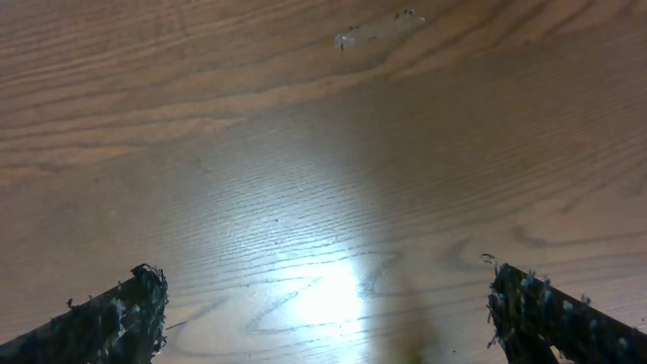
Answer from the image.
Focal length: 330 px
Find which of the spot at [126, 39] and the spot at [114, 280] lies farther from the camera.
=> The spot at [114, 280].
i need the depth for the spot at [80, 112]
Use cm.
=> 30.3 cm.
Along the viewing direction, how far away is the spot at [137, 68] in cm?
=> 29.4 cm.
